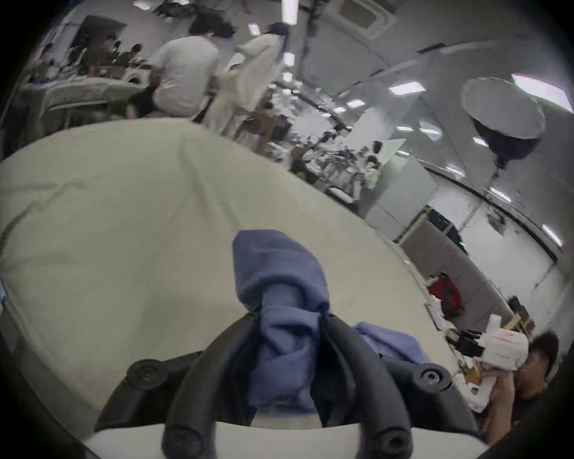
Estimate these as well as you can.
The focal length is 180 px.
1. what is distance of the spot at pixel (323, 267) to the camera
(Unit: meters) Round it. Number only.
0.40
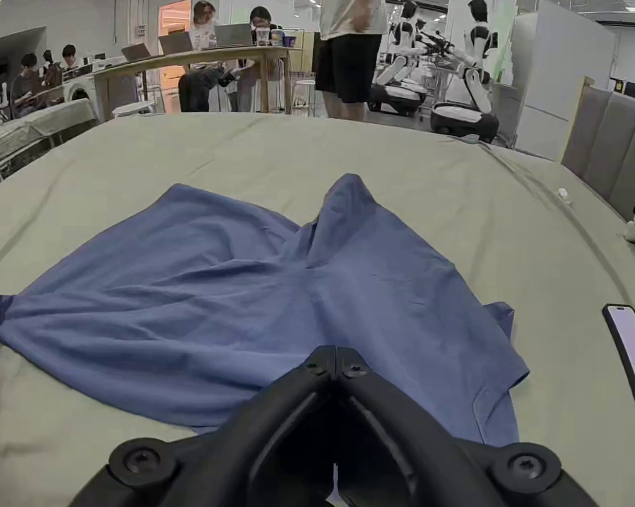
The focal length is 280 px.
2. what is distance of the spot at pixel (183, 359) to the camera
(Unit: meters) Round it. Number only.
0.19
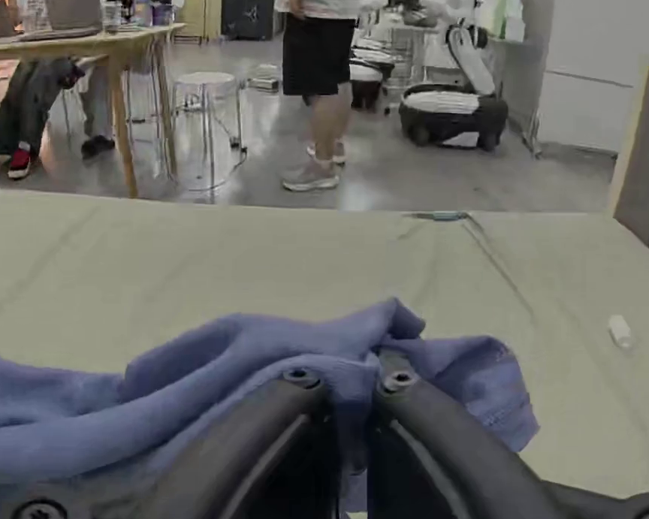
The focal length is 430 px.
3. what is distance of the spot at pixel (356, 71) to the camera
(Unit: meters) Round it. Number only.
3.20
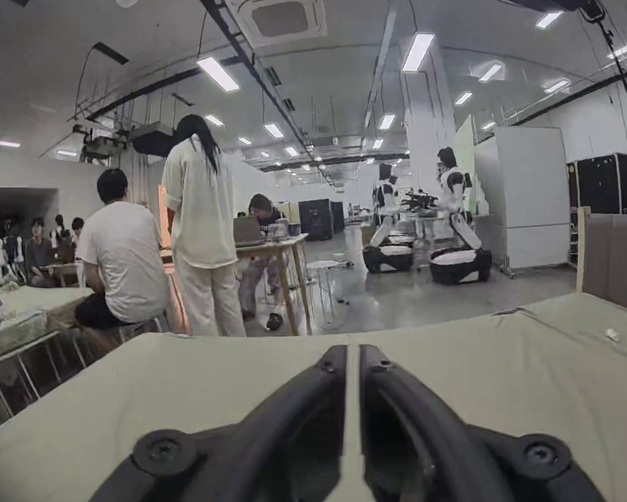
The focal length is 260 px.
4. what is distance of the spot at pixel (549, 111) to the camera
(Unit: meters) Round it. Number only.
4.50
